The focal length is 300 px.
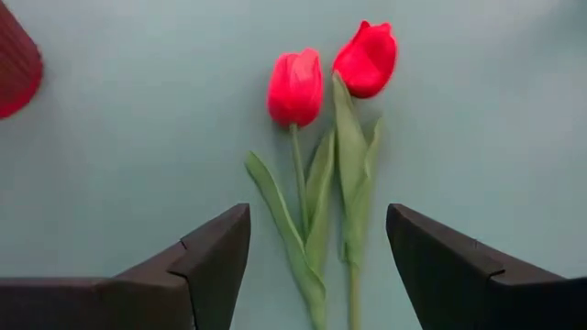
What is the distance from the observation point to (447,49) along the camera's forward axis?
0.260 meters

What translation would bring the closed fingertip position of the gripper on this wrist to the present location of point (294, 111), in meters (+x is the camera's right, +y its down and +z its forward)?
(-0.010, -0.050, 0.057)

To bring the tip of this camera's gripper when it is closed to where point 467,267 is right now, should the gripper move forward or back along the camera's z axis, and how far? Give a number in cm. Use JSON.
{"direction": "back", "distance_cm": 4.5}

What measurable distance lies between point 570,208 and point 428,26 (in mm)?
215

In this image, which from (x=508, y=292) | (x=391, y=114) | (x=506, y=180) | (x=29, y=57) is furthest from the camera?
(x=506, y=180)

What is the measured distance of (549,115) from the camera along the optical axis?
294 millimetres

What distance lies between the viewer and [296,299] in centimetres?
16.8

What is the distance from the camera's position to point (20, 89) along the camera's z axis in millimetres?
139

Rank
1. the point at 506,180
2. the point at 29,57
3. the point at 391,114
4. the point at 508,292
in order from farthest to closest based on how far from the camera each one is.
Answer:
the point at 506,180 > the point at 391,114 > the point at 29,57 > the point at 508,292

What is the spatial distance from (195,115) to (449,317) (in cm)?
15.3

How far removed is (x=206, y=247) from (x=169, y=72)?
0.135 meters

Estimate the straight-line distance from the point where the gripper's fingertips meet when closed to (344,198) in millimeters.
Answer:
78

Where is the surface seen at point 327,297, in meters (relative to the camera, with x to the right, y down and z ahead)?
(0.019, 0.077, 0.175)

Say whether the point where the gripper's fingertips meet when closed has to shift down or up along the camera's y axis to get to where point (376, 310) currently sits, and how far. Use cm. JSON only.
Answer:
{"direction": "down", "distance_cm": 7.0}

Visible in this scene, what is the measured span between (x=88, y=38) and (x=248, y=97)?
0.298 feet

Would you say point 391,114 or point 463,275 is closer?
point 463,275

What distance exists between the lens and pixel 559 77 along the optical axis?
0.315m

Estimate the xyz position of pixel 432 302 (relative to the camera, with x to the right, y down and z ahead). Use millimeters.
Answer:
(36, 36, 78)

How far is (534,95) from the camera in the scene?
11.50 inches

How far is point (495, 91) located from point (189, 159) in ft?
0.902

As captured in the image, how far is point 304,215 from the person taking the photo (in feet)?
0.573

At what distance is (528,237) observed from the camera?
24.7 cm

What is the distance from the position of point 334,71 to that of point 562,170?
0.259m

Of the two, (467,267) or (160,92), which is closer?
(467,267)

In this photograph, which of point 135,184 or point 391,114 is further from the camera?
point 391,114

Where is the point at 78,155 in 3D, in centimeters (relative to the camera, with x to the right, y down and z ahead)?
(-10.8, -0.6, 14.6)

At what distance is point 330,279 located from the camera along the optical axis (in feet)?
0.583
